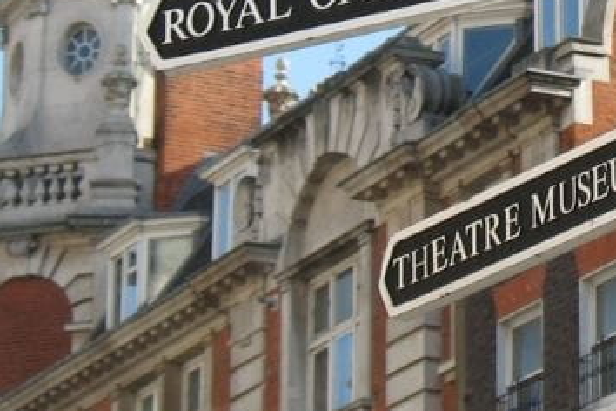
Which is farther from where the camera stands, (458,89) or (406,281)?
(458,89)

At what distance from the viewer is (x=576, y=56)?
39073 millimetres

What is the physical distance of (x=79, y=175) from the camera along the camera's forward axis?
5864cm

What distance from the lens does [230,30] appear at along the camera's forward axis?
10.2 meters

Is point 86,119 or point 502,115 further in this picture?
point 86,119

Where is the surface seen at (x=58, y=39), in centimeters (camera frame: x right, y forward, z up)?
(-413, 6149, 275)

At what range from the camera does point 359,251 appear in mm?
43564

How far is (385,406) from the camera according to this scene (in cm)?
4201

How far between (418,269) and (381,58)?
106ft

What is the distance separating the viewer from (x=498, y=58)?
4302 cm

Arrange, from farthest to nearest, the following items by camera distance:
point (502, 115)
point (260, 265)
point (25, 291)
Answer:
point (25, 291)
point (260, 265)
point (502, 115)

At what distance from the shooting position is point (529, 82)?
38.9 meters

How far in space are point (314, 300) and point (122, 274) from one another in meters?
8.80

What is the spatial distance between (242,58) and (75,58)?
51657 mm

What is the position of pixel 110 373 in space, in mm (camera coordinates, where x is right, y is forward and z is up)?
(-2778, 52270, -2362)

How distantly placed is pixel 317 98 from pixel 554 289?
7.63 meters

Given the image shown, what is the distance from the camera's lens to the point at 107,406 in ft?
172

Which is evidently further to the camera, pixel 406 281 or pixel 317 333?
pixel 317 333

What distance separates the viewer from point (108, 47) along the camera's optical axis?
60.8 metres

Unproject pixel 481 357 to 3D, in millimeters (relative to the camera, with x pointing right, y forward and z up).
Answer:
(1867, 40028, -1642)

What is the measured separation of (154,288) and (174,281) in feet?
1.46

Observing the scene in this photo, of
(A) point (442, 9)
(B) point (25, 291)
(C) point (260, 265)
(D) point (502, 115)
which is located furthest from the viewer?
(B) point (25, 291)

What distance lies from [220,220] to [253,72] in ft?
36.7
